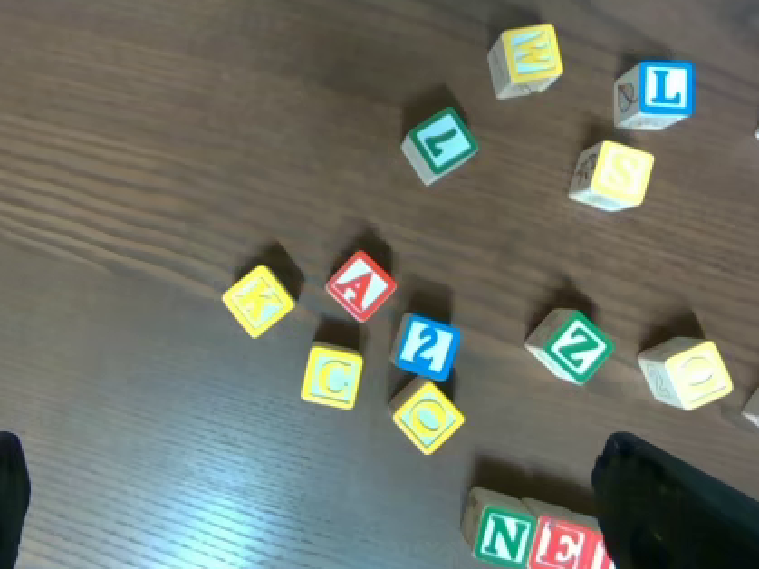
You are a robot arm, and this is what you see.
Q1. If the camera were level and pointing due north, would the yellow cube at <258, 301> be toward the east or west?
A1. West.

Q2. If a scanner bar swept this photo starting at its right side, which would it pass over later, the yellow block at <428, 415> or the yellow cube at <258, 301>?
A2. The yellow cube.

